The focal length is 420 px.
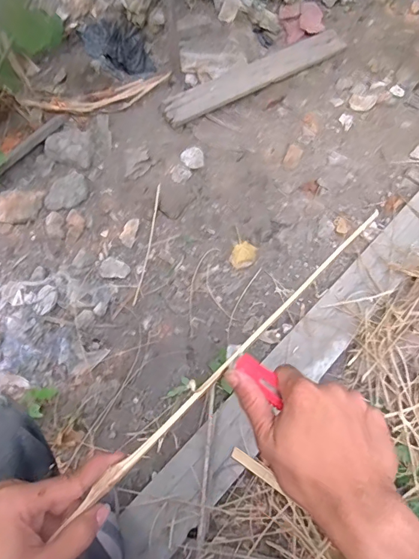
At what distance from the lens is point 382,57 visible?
1.20 metres

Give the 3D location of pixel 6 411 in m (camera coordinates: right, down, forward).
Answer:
(-0.181, 0.118, 0.372)

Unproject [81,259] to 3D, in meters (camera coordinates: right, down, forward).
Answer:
(-0.306, -0.048, 0.998)

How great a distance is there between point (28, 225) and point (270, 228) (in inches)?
24.08

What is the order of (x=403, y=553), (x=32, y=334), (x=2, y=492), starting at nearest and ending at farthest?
(x=403, y=553) → (x=2, y=492) → (x=32, y=334)

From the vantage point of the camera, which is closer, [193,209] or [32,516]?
[32,516]

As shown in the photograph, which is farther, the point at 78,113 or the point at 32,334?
the point at 78,113

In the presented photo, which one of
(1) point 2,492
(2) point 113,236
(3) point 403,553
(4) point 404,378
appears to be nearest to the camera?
(3) point 403,553

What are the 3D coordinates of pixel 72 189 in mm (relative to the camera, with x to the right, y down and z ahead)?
(-343, -225, 1041)

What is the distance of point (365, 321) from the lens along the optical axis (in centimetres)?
87.9

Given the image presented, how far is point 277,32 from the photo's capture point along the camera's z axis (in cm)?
124.9

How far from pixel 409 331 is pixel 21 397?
796 millimetres

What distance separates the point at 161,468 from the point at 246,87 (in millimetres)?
990

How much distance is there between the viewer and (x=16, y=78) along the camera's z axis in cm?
113.1

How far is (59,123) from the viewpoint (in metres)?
1.11

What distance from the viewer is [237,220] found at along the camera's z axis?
1.04 meters

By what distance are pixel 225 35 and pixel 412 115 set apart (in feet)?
1.91

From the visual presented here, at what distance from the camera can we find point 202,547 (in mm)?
686

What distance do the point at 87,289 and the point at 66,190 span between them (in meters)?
0.27

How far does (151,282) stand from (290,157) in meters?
0.49

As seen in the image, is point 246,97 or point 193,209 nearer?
point 193,209

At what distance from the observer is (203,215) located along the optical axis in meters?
1.06

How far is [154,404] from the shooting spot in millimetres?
836
